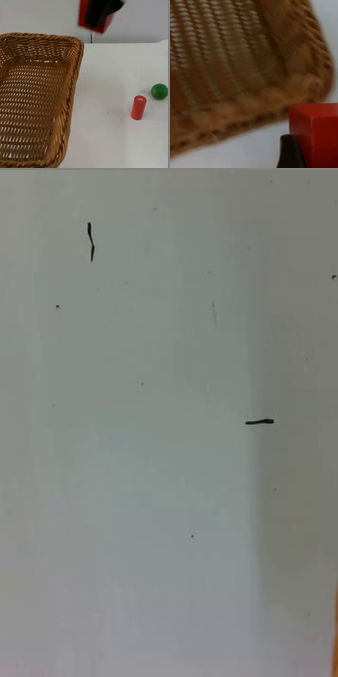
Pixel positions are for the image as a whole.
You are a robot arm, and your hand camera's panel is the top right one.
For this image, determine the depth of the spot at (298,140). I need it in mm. It's about 104 millimeters away.
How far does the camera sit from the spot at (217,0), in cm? I'd estimate 37.5 centimeters.
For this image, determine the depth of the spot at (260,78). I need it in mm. 363 millimeters from the camera.
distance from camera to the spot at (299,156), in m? About 0.090 meters from the camera.
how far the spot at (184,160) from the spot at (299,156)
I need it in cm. ~29.2 centimeters
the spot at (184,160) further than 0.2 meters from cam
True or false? true
